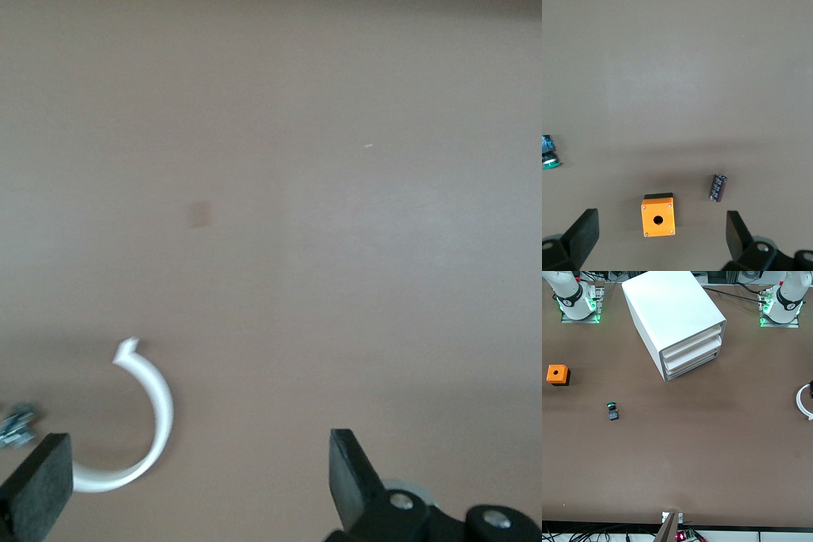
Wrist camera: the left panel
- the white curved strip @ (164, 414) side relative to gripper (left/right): left
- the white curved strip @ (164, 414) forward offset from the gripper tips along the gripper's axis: 33.1cm
